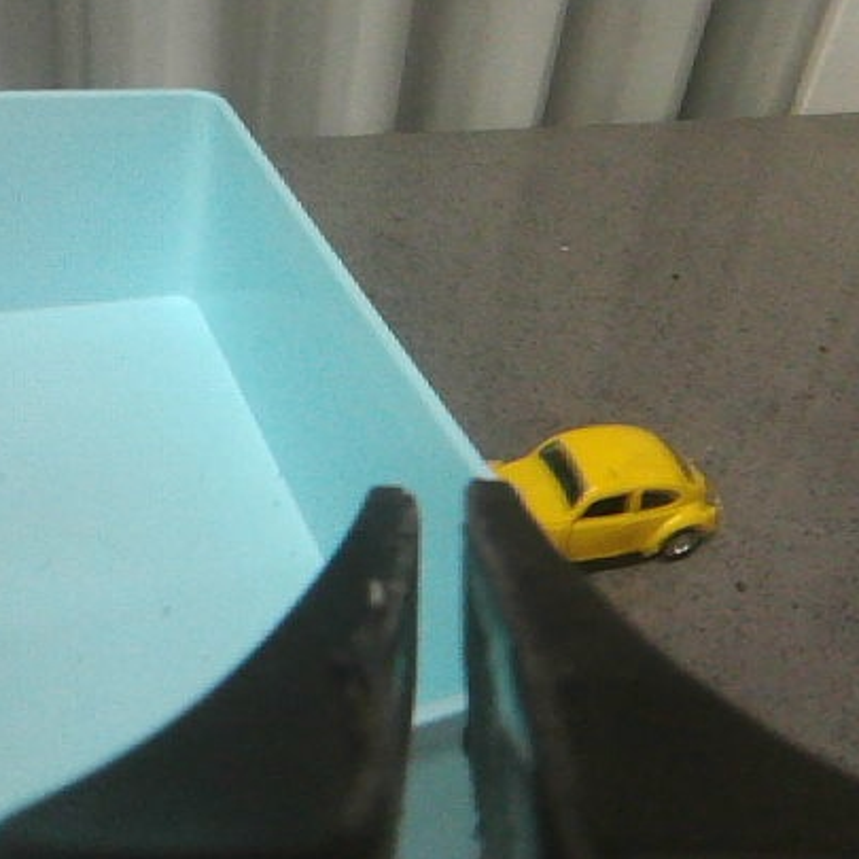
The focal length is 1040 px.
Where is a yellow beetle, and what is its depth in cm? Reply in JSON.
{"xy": [607, 491], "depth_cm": 38.7}
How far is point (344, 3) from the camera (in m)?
0.667
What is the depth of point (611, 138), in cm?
78.9
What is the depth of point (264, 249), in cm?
39.6
